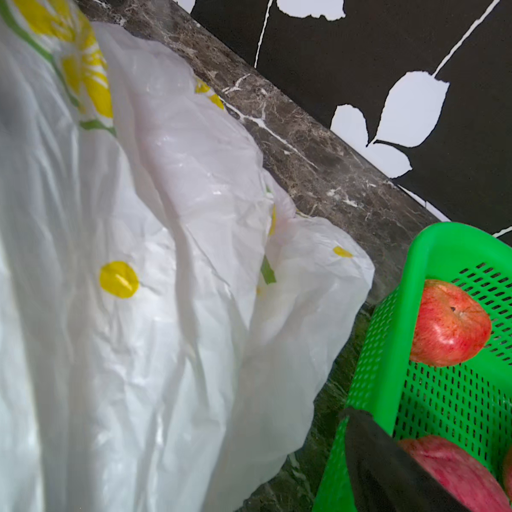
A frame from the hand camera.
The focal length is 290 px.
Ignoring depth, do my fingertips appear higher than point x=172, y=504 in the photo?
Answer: yes
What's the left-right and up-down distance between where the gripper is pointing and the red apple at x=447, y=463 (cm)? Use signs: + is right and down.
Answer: (14.6, 10.4)
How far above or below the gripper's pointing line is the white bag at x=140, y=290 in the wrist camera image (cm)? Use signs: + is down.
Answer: -3.3
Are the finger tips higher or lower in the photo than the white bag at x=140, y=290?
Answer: lower
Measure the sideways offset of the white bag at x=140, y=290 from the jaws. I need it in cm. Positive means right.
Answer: -3.2
